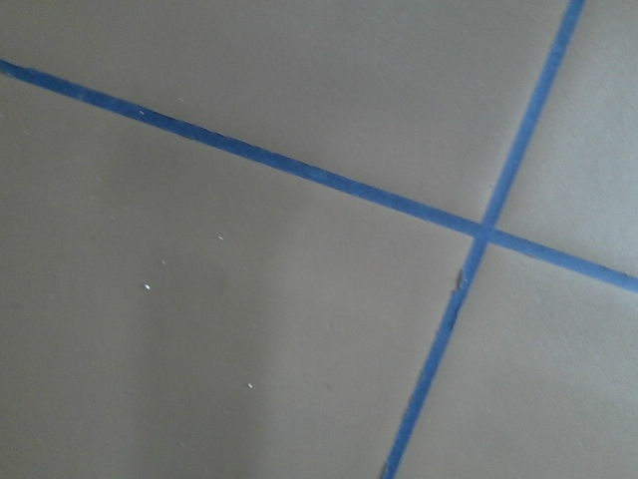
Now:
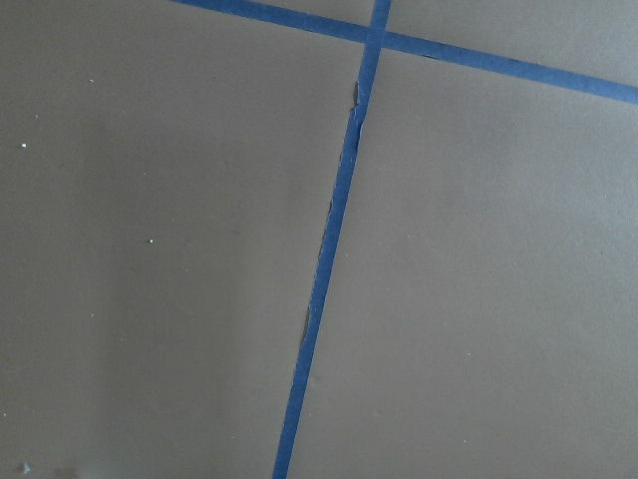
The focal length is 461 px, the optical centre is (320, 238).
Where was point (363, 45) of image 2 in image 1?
[472, 238]
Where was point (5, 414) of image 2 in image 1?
out of view
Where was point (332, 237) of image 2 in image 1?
[418, 401]
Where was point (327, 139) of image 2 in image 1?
[427, 315]
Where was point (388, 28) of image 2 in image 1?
[497, 226]
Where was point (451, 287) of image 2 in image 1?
[519, 460]
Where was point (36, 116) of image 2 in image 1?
[164, 261]
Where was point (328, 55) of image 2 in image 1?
[439, 242]
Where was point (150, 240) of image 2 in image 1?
[250, 384]
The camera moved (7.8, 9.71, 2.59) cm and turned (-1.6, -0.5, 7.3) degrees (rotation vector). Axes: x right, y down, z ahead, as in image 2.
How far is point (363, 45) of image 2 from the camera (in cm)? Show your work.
Match in image 1: (472, 238)
Lens distortion: small
Without the rotation = (472, 238) rotated by (1.6, 0.5, -7.3) degrees = (475, 205)
Shift in y = 205 - 45 = 160 px
Pixels from centre = 205 - 238 = -33 px
Depth = (focal length * move down - pixels from centre * move ahead) / shift = (461 * 9.71 - (-33) * 2.59) / 160 = (4476.31 - (-85.47)) / 160 = 4561.78 / 160 = 28.5 cm
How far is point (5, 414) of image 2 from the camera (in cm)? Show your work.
Match in image 1: out of view, so can't triangulate
Depth: about 31.9 cm
